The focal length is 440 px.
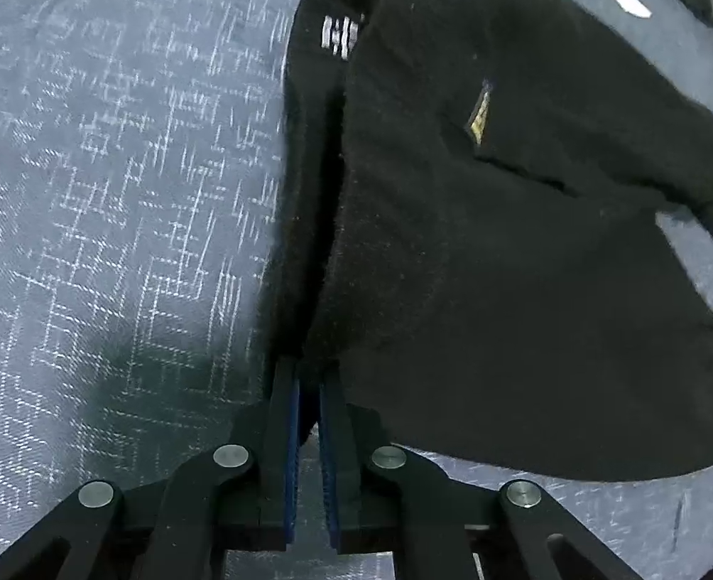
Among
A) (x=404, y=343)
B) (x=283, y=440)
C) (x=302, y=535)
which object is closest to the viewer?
(x=283, y=440)

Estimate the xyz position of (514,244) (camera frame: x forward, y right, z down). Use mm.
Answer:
(239, 90, -25)

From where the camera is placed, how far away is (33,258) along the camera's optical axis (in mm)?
140

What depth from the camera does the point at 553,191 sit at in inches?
10.42

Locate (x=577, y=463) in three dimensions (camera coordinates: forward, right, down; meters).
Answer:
(0.233, 0.138, 0.107)

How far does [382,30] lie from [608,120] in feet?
0.688

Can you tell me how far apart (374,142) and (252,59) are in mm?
81

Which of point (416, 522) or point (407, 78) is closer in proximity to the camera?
point (416, 522)

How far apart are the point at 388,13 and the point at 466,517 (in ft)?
0.708

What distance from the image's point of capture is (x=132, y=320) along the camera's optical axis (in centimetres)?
15.4

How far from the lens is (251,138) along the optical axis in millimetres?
190

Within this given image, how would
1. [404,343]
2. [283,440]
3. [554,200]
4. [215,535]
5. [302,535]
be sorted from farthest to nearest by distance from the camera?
[554,200], [404,343], [302,535], [283,440], [215,535]

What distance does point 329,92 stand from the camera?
19.5cm

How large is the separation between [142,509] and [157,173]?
0.143 meters

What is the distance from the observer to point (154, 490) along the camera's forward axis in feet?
0.239

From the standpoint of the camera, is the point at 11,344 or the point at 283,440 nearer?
the point at 283,440

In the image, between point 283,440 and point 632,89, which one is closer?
point 283,440

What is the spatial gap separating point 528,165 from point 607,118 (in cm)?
11.0

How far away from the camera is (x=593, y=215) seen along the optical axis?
28.1cm

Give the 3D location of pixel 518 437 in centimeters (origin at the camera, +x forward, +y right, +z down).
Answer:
(21.7, 8.8, 7.9)

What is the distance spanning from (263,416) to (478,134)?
20.5 cm

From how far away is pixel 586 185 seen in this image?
0.923 ft

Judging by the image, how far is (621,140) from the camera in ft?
0.955
